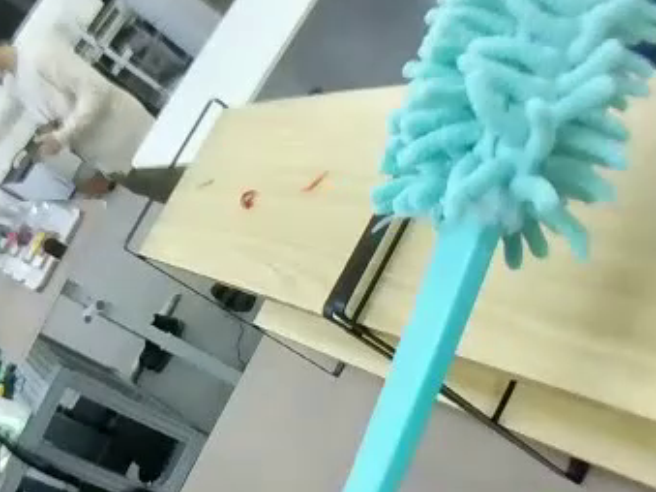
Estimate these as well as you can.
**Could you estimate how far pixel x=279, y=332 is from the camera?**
0.82 metres from the camera.

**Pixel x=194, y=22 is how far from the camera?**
Maybe 4.51 metres.

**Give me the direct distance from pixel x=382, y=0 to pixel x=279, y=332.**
About 2.28 metres.

